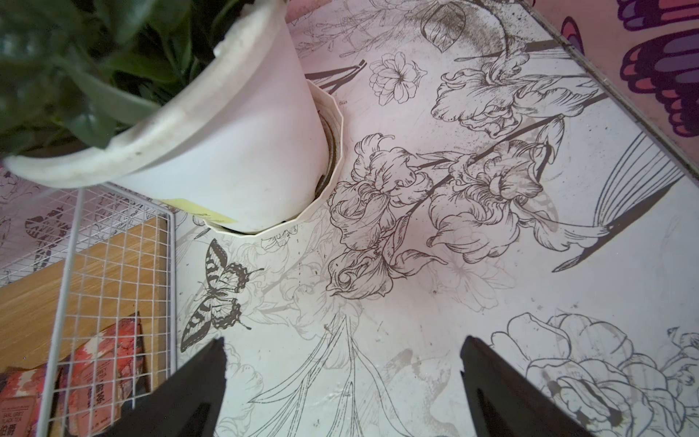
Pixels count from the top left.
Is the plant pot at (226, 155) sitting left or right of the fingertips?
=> Confirmed: left.
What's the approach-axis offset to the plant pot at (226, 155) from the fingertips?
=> Close to 6.3 cm.
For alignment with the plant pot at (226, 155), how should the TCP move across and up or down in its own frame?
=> The gripper should go 6.1 cm to the left and 5.6 cm up.
